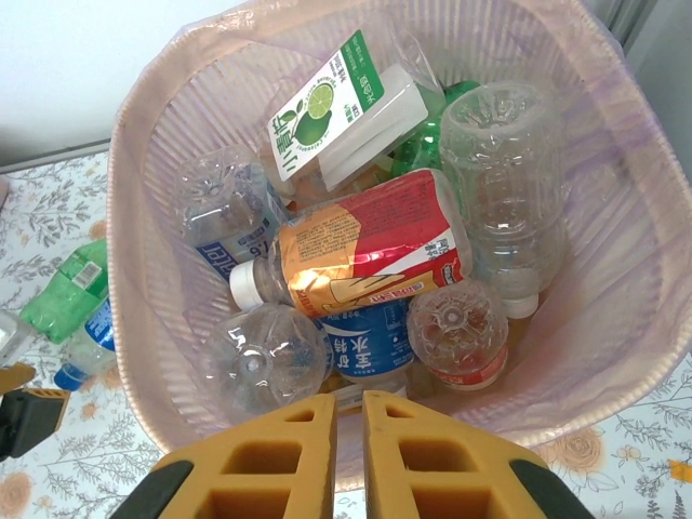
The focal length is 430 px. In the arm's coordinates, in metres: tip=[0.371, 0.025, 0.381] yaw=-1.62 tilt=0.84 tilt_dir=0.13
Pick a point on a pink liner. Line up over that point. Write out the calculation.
Pink liner: at (638, 271)
Where the gripper would land: (420, 416)
Error right in the image ≈ 0.105 m
Error up in the image ≈ 0.054 m
Image right, in the arm's axes = (cos(yaw), sin(yaw)) = (cos(-1.62), sin(-1.62)) = (-0.049, -0.999)
Image up, in the arm's axes = (-sin(yaw), cos(yaw)) = (0.999, -0.049)
Move = error right × image right + error up × image up = 0.105 × (-0.049, -0.999) + 0.054 × (0.999, -0.049) = (0.049, -0.108) m
Goal = tip + move = (0.371, 0.025) + (0.049, -0.108) = (0.420, -0.083) m
Length of the move = √(0.049² + (-0.108)²) = 0.119 m
Already lined up (within 0.02 m)? 0.119 ≥ 0.02, so no
